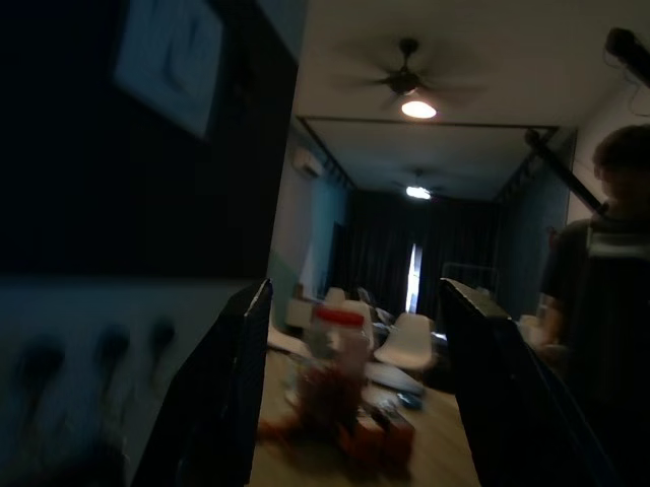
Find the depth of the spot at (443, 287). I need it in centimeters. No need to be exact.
10 cm.
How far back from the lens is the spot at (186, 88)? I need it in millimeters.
251 mm.
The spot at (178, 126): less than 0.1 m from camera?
No.
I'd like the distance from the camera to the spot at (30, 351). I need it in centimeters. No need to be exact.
17 cm.
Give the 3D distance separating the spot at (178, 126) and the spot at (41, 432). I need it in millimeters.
176 mm.
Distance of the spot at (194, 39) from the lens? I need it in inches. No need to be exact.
10 in.
